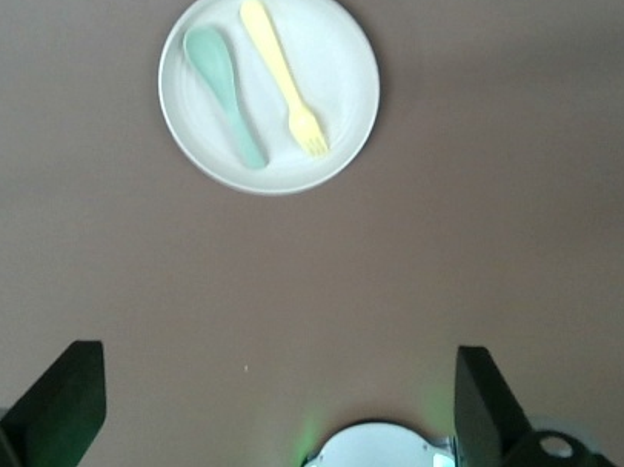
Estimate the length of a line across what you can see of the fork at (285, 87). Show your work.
Actual size ≈ 15.4 cm
Opposite edges: (245, 1), (318, 155)
Size in pixels = √((318 − 245)² + (155 − 1)²) = 170 px
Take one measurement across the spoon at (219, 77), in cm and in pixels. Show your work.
Actual size ≈ 14.2 cm
Opposite edges: (195, 28), (264, 166)
Size in pixels = √((264 − 195)² + (166 − 28)²) = 154 px
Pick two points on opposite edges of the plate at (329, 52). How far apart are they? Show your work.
Actual size ≈ 19.8 cm
Opposite edges: (159, 86), (378, 86)
Size in pixels = 378 − 159 = 219 px
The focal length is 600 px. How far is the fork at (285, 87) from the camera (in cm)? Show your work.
Depth = focal length × actual size ÷ size in pixels = 600 × 15.4 ÷ 170 = 54.4 cm
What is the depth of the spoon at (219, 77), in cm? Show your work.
Depth = focal length × actual size ÷ size in pixels = 600 × 14.2 ÷ 154 = 55.3 cm
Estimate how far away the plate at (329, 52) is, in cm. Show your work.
Depth = focal length × actual size ÷ size in pixels = 600 × 19.8 ÷ 219 = 54.2 cm
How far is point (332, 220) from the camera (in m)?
0.591
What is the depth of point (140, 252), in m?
0.611
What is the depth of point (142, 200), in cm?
59.0
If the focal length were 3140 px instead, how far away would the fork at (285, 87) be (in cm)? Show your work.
Depth = focal length × actual size ÷ size in pixels = 3140 × 15.4 ÷ 170 = 284.4 cm
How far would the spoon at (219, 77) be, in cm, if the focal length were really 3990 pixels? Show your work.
Depth = focal length × actual size ÷ size in pixels = 3990 × 14.2 ÷ 154 = 367.9 cm
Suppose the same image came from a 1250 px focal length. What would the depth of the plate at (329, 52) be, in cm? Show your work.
Depth = focal length × actual size ÷ size in pixels = 1250 × 19.8 ÷ 219 = 113.0 cm
